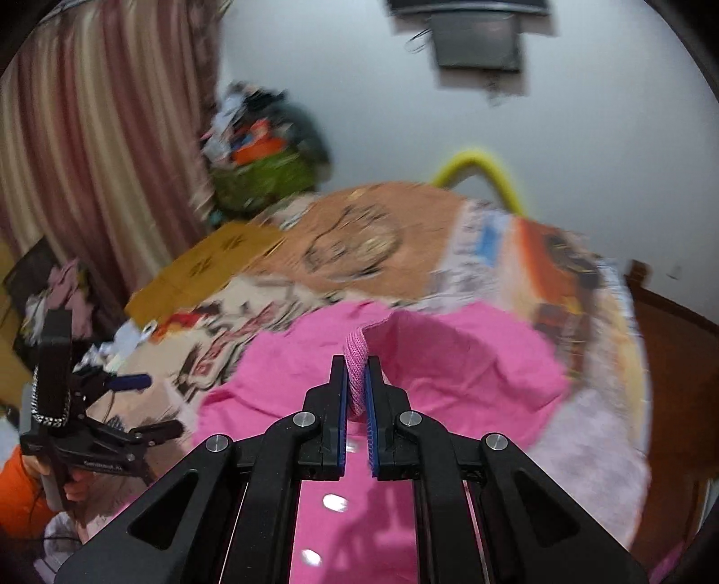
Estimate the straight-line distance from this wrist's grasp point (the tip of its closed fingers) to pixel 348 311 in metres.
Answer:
0.264

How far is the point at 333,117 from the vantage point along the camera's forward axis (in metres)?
1.331

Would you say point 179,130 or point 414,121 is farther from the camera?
point 179,130

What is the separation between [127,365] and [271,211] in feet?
2.572

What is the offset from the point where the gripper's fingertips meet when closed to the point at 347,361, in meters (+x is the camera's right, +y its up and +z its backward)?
(-0.003, 0.009, 0.010)

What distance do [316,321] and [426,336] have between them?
9.08 inches

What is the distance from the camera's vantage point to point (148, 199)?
122.6 centimetres

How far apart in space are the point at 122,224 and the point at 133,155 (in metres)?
0.418

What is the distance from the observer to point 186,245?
1.484 metres

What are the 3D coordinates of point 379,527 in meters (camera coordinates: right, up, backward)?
(0.023, -0.187, -0.169)

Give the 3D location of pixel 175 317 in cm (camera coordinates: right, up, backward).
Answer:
(-33.7, -3.5, -45.6)

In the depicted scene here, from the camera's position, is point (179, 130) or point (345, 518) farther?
point (179, 130)

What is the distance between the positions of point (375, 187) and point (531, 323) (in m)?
0.533

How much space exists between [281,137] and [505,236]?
1.355m

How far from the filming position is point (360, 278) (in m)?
0.523

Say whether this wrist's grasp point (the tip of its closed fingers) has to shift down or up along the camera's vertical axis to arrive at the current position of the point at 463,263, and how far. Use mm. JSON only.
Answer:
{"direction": "up", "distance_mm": 98}

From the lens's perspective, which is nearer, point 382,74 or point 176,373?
point 176,373

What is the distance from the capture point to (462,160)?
111.7 centimetres

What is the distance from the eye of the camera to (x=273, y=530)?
0.132 feet

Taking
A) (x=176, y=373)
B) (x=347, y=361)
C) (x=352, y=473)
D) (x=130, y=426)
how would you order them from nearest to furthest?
(x=347, y=361) → (x=352, y=473) → (x=130, y=426) → (x=176, y=373)

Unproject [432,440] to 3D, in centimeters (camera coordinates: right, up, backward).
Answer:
(2.3, -3.9, -6.8)

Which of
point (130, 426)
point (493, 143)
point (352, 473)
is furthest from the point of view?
point (493, 143)

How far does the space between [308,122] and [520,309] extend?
1.451m

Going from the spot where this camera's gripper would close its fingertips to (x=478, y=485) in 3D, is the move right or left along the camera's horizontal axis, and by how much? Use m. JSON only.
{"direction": "right", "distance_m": 0.035}

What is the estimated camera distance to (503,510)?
0.042m

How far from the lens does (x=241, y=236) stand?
83.2cm

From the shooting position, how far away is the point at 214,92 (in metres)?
1.382
